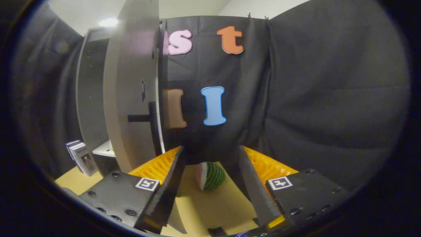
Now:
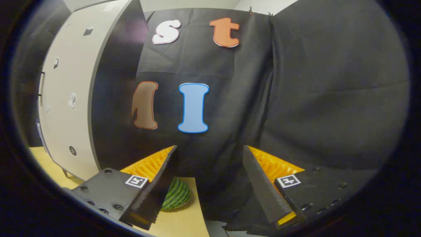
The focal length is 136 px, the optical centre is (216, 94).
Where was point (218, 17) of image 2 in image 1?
[223, 26]
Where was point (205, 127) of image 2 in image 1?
[224, 120]
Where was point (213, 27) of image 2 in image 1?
[220, 36]
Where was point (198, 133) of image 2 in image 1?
[219, 125]
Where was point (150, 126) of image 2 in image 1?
[181, 125]
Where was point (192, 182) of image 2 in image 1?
[220, 165]
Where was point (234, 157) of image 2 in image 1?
[247, 140]
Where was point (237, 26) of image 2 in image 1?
[240, 34]
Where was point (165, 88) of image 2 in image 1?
[189, 93]
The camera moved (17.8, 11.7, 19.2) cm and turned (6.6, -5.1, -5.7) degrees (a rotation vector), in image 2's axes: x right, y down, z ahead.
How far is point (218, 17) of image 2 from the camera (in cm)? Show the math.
In image 1: (223, 26)
Lens distortion: too large to triangulate
Depth ≈ 80.2 cm
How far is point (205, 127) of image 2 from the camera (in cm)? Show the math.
In image 1: (224, 120)
Lens distortion: too large to triangulate
Depth ≈ 72.1 cm
